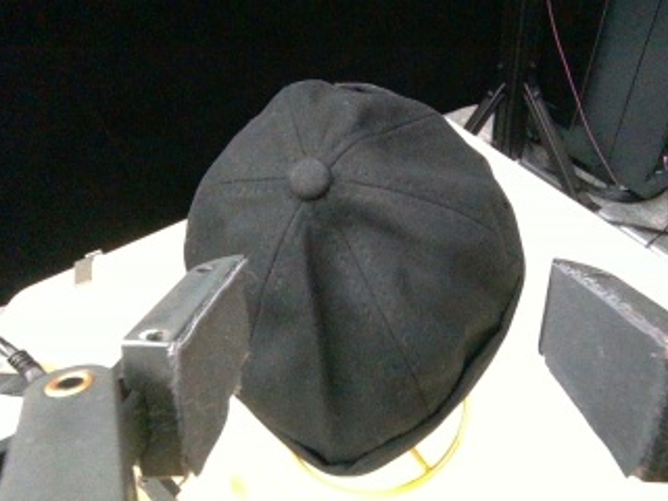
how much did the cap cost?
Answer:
can't tell from the photo
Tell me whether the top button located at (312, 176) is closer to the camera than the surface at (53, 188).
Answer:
Yes.
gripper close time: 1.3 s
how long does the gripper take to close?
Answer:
The gripper takes 1.3 s to close.
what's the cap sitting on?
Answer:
a yellow wire stand
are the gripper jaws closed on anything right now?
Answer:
No, the jaws are open and not gripping anything.
